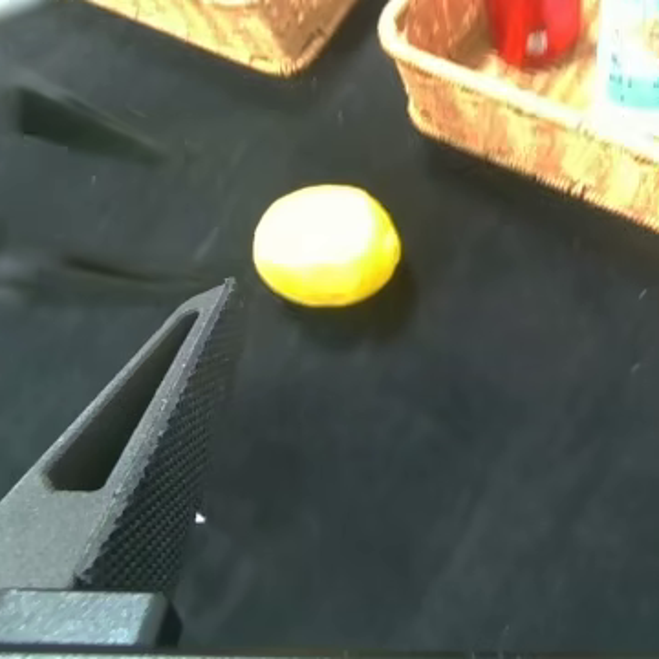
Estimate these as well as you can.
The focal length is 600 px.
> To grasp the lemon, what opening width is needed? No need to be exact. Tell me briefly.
Width-wise, the lemon comes in at 80 millimeters.
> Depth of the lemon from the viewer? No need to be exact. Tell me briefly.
From where the picture was taken, the lemon is about 311 millimeters away.
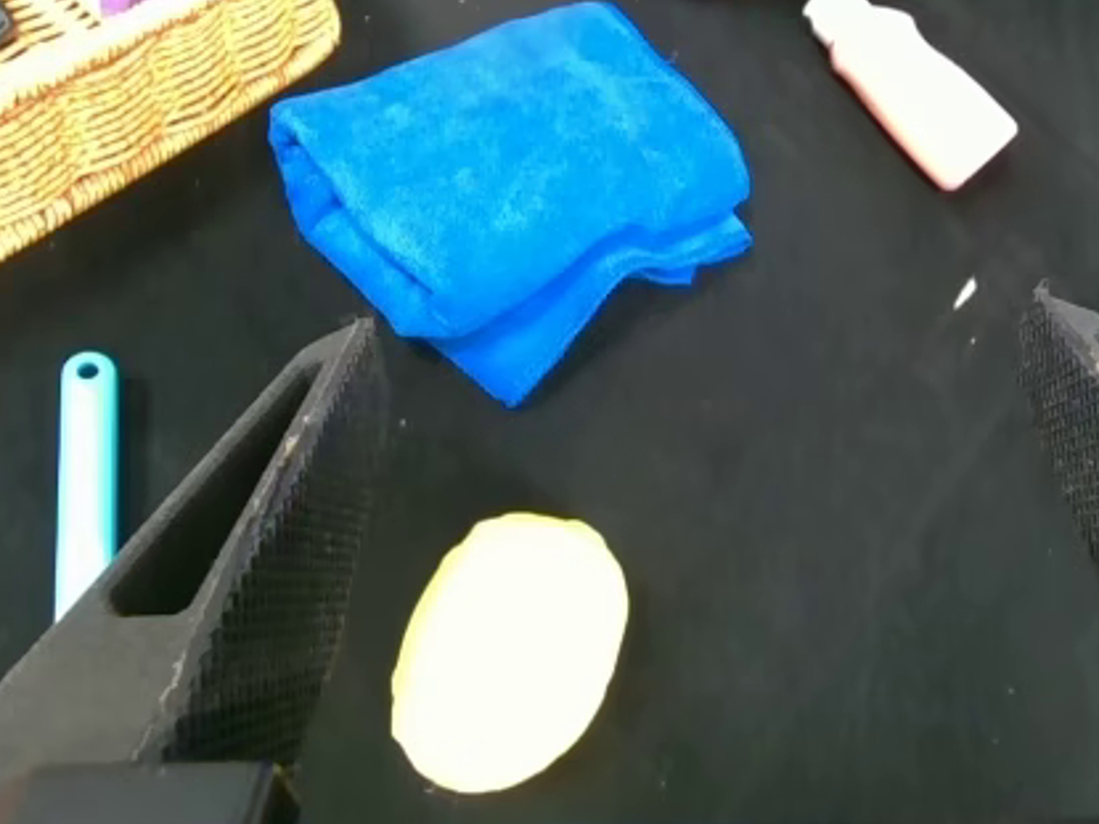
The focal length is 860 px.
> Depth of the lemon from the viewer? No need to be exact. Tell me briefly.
From where the picture was taken, the lemon is about 232 millimeters away.
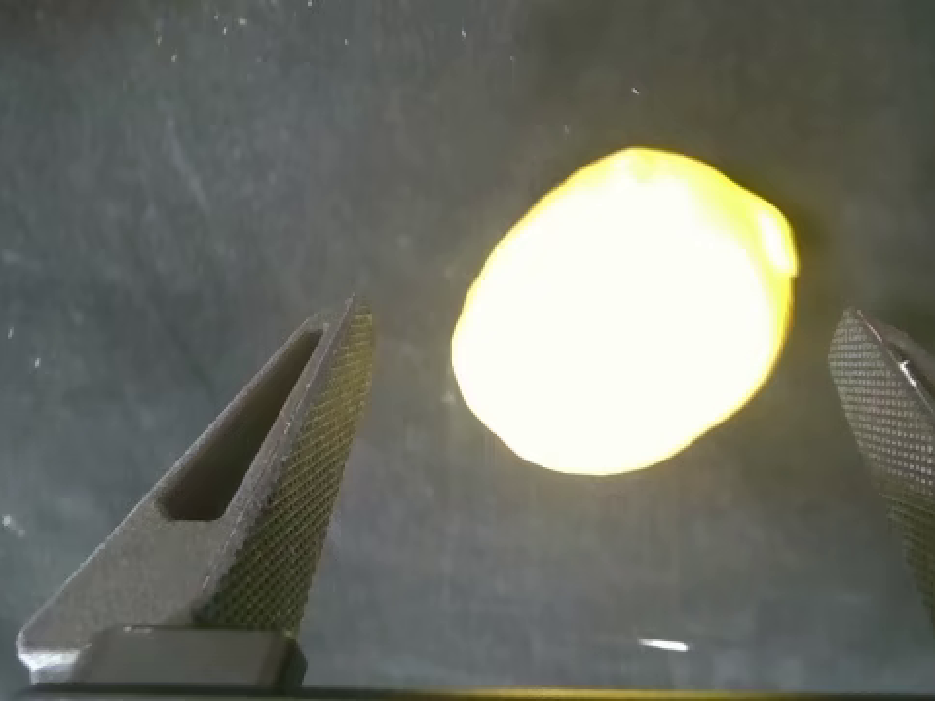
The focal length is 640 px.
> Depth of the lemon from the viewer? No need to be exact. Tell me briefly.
From where the picture was taken, the lemon is about 127 millimeters away.
